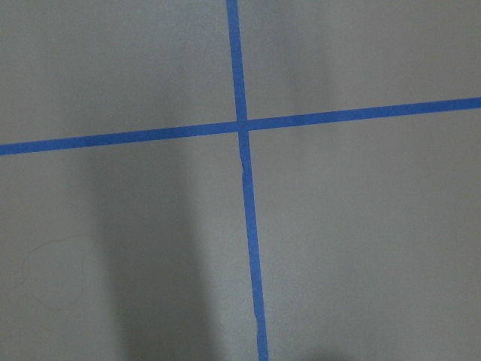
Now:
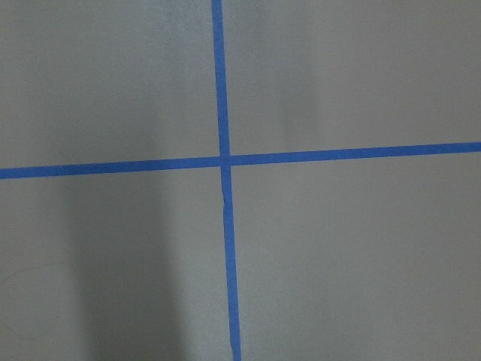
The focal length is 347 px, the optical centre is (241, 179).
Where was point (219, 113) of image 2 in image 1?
[234, 76]
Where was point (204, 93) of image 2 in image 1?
[217, 55]
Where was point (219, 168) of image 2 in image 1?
[236, 133]
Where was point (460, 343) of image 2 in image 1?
out of view
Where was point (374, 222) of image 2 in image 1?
[403, 185]
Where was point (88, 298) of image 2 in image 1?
[111, 269]
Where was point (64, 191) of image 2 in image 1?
[82, 162]
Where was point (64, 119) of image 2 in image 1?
[77, 89]
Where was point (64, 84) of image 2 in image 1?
[75, 53]
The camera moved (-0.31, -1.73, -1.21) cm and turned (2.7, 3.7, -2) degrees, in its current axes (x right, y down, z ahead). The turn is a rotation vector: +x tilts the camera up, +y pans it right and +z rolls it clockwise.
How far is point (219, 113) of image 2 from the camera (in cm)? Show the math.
In image 1: (234, 76)
Lens distortion: small
With the camera's turn undone = (234, 76) rotated by (-2.7, -3.7, 2) degrees = (215, 93)
Parallax in y = 93 − 113 = -20 px
Pixels from centre = 93 − 179 = -86 px
Depth = (focal length × move down − pixels from centre × move ahead) ÷ parallax = (347 × (-1.73) − (-86) × (-1.21)) ÷ (-20) = (-600.31 − 104.06) ÷ (-20) = -704.37 ÷ (-20) = 35.2 cm
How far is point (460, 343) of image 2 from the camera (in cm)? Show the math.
In image 1: out of view, so can't triangulate
Estimated depth ≈ 36.9 cm
